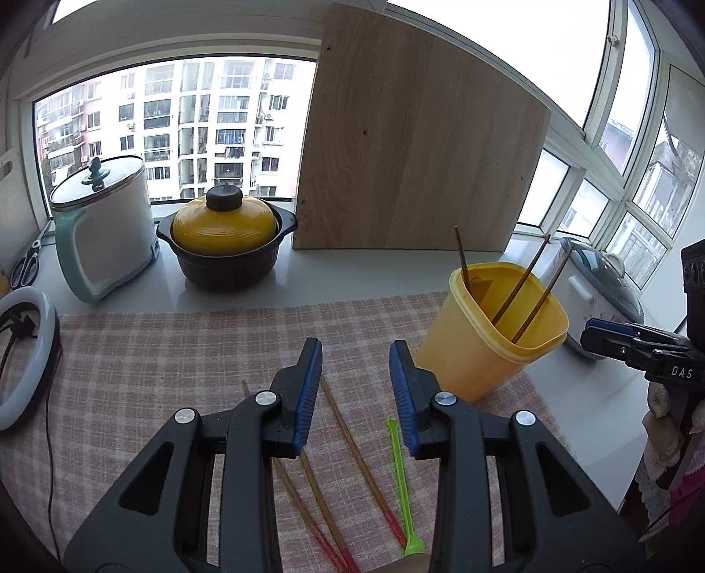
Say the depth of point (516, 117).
42.3 cm
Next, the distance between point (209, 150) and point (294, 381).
49.0 cm
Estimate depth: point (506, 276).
29.5 cm
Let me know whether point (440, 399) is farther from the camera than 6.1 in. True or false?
False
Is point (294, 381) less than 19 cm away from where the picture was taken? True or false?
True
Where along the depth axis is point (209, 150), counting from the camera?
41.2 cm
